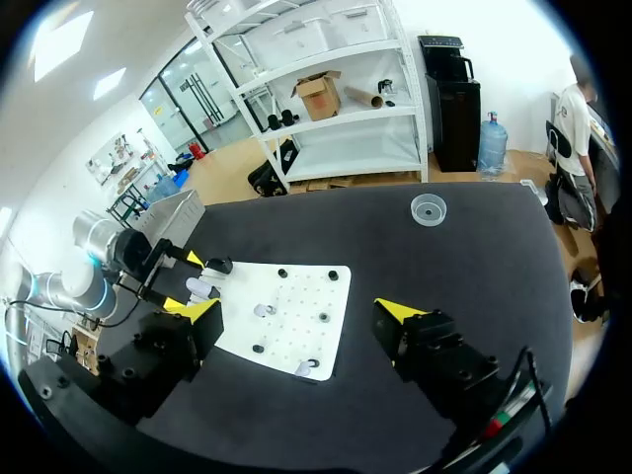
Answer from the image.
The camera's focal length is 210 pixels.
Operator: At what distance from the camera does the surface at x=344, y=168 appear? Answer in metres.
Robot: 1.506m
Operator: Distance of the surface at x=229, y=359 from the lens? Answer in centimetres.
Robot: 25.6cm
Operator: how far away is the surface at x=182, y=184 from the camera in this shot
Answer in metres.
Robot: 3.363m
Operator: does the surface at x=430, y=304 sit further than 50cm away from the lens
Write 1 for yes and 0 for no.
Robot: 0
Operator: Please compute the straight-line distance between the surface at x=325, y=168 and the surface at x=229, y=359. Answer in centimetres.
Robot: 153.5cm
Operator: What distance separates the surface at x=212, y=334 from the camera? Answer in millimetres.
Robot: 87mm
